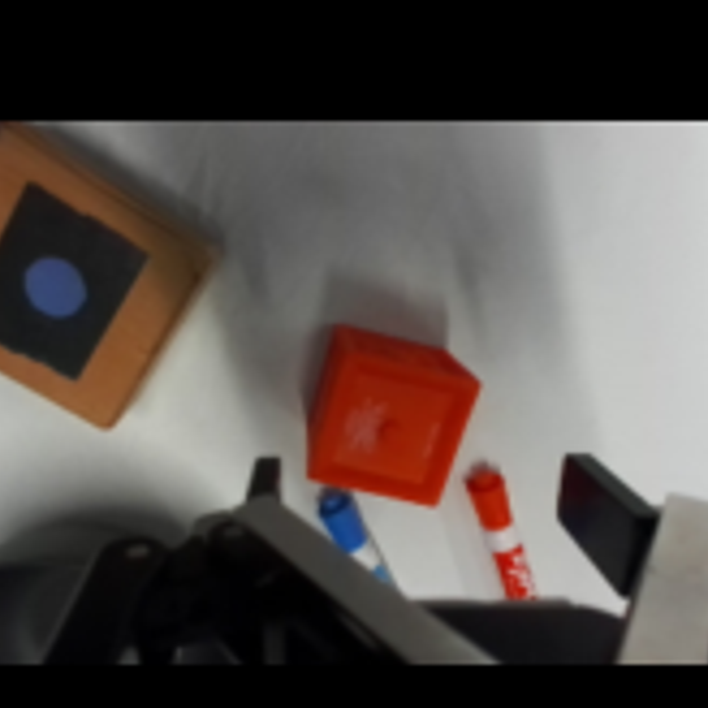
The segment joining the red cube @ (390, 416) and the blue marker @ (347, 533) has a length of 8.3 centimetres.
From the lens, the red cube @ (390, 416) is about 19.6 centimetres away.
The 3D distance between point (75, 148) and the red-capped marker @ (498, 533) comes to 25.6 centimetres.
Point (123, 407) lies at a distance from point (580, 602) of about 25.5 centimetres.
